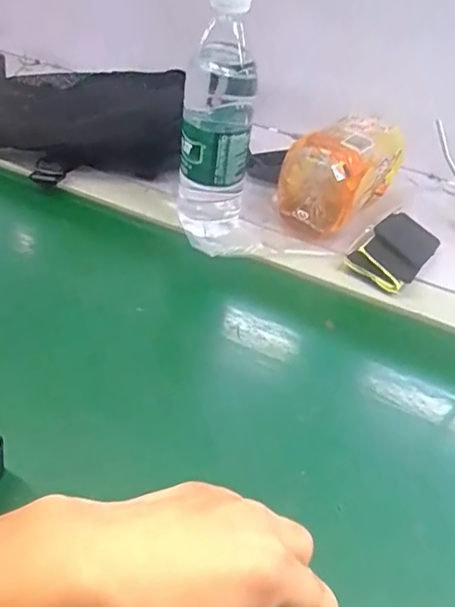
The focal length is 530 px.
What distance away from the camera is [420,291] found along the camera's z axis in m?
0.51

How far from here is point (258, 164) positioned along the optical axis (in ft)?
2.06

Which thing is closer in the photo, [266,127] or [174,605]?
[174,605]

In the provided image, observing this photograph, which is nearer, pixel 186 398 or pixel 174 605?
pixel 174 605

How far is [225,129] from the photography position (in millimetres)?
468

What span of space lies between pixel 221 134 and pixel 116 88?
366mm

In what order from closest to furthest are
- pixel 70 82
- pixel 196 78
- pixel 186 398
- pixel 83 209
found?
1. pixel 196 78
2. pixel 83 209
3. pixel 186 398
4. pixel 70 82

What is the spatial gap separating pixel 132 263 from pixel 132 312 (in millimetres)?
54

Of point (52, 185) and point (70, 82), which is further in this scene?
point (70, 82)

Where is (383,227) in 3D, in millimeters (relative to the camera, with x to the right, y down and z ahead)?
(158, -77, 540)

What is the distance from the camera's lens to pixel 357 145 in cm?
52.4

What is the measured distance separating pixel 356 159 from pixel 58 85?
42.8 cm

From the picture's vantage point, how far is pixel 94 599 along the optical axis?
210 millimetres

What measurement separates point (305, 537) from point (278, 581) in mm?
54

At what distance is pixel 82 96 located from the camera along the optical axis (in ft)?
2.47

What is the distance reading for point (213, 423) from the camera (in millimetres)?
612

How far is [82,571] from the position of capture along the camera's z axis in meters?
0.21

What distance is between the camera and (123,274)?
0.56 meters

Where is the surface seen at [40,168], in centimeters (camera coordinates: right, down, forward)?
(-21.5, -15.5, 60.6)

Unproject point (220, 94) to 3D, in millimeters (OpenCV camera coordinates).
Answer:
(-6, -177, 449)

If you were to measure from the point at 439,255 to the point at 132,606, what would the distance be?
464 millimetres

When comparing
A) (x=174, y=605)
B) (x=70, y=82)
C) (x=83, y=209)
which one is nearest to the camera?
(x=174, y=605)

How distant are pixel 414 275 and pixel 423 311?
45 mm
